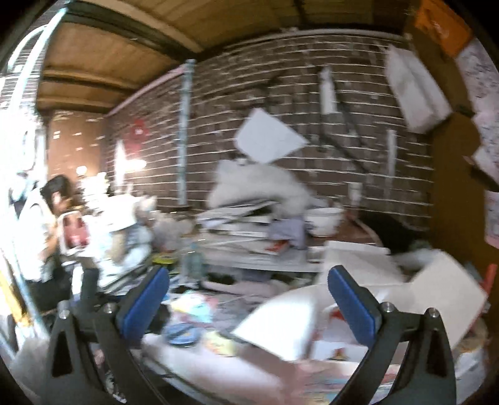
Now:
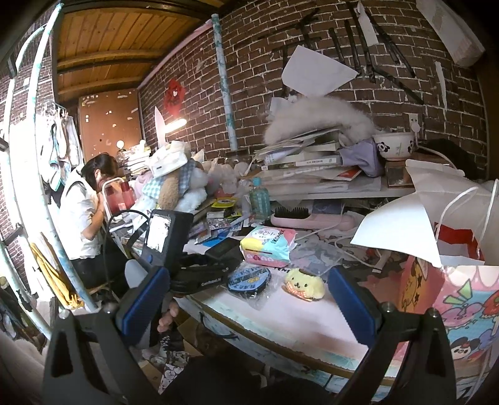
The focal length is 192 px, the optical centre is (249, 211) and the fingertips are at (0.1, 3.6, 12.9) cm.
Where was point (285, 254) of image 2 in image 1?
[207, 318]
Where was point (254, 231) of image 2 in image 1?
[184, 295]
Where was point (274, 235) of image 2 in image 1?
[200, 301]
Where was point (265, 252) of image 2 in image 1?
[191, 314]
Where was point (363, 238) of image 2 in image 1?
[246, 330]
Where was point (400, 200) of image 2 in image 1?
[299, 291]
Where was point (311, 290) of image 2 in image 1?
[224, 349]
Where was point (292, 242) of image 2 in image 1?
[215, 309]
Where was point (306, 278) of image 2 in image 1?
[222, 339]
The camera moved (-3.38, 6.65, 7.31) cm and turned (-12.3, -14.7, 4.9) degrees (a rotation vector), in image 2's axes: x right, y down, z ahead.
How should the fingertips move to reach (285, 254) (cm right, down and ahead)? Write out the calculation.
Same point in image 1: (207, 318)
Lens distortion: too large to triangulate
Depth ≈ 28.7 cm
Right of the camera ≈ 5.6 cm
Down from the camera ≈ 6.6 cm
From the fingertips = (right, down, depth) - fingertips = (5.6, 6.6, 28.7) - (0.1, 3.6, 12.9) = (5.5, 3.0, 15.8) cm
Would the fingertips close on that exact spot? no
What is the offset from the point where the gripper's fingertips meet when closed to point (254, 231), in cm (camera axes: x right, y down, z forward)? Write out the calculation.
Same point in image 1: (184, 295)
Lens distortion: too large to triangulate
Depth ≈ 34.5 cm
Right of the camera = (x - centre x) * depth / focal length = (254 - 249) * 34.5 / 192 = 0.9 cm
Down from the camera = (y - centre y) * depth / focal length = (231 - 211) * 34.5 / 192 = 3.6 cm
From the fingertips = (right, down, depth) - fingertips = (0.9, 3.6, 34.5) - (0.1, 3.6, 12.9) = (0.8, 0.0, 21.6) cm
Would the fingertips close on that exact spot? no
